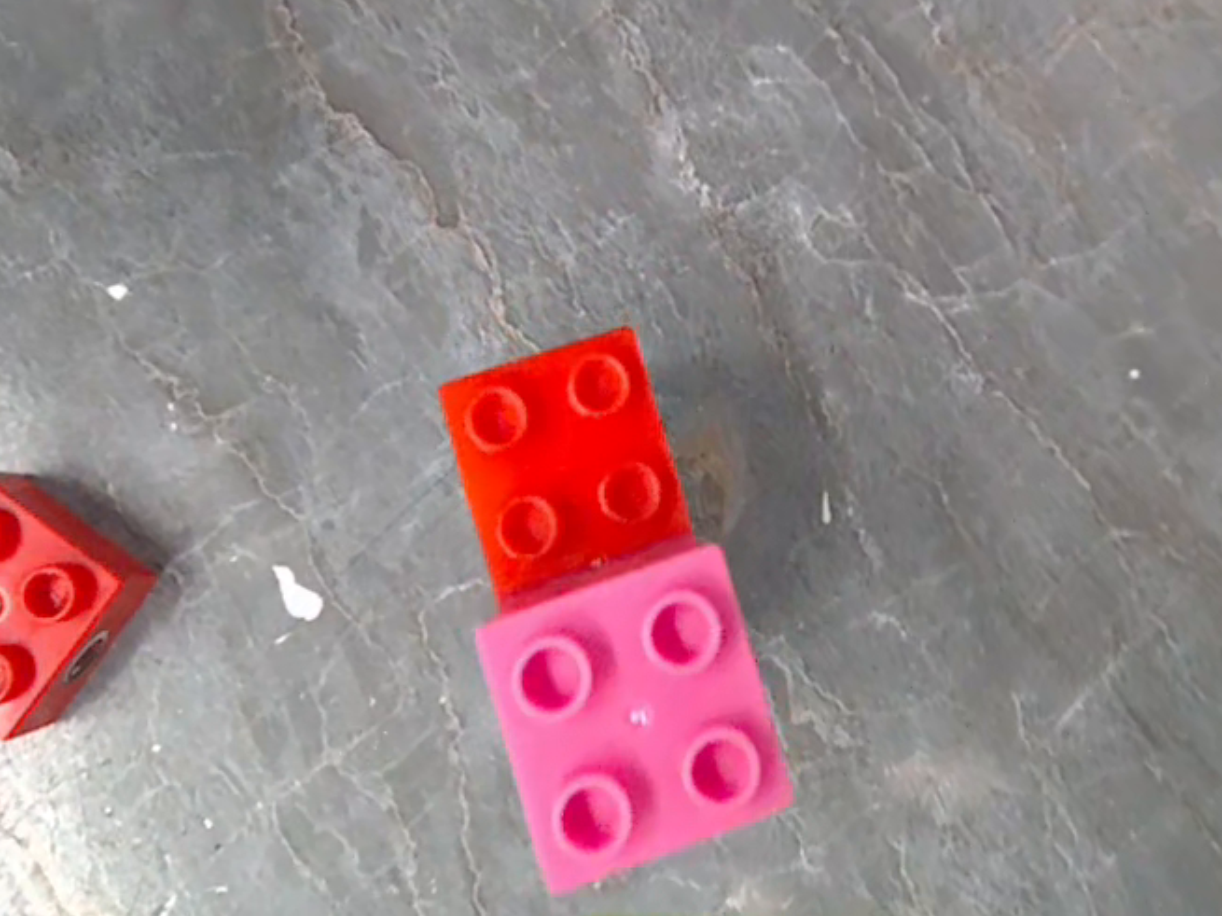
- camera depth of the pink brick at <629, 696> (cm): 15.3
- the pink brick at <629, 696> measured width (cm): 3.1
